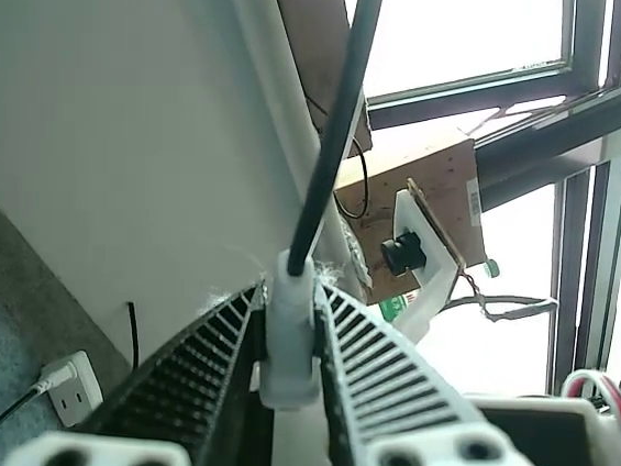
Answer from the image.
Let me know how far beyond the white plug at (x=286, y=342) the spot at pixel (x=28, y=23) sits along the viewing direction. No need to be exact. Use a full sentence.
Subtracting the depth of the white plug at (x=286, y=342) from that of the spot at pixel (x=28, y=23) gives 22 cm.
how far away is the spot at pixel (x=589, y=71) from the white plug at (x=286, y=342)
No need to be exact. Use a full sentence.
The straight-line distance between the white plug at (x=286, y=342) and the spot at pixel (x=589, y=71) is 94 cm.
The spot at pixel (x=416, y=63) vs the spot at pixel (x=68, y=93): is the first one nearer the camera? Answer yes or no.
no
camera to the spot at pixel (x=589, y=71) longer than camera to the spot at pixel (x=428, y=152)? Answer yes or no.
yes
Are the camera and the spot at pixel (x=37, y=104) less than 70 cm apart? Answer yes or no.
yes
the depth at the spot at pixel (x=196, y=440)? No need to be exact. Use a full sentence.
The depth at the spot at pixel (x=196, y=440) is 8 cm.
